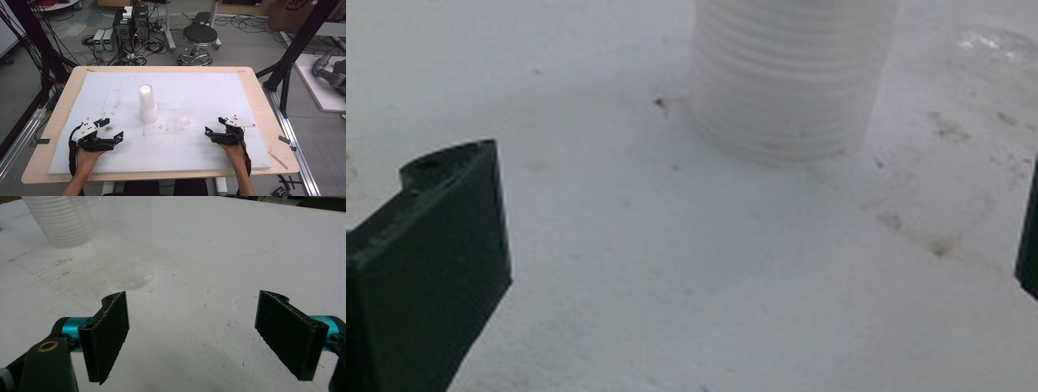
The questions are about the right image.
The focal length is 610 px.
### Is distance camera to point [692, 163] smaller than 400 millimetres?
Yes.

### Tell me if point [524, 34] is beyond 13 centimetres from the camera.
Yes.

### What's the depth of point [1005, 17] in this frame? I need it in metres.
The depth is 0.289 metres.

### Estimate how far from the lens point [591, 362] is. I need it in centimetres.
Roughly 15.0 centimetres from the viewpoint.

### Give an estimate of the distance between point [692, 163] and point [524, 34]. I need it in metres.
Around 0.125 metres.

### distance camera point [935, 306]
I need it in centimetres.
Maybe 17.0 centimetres.

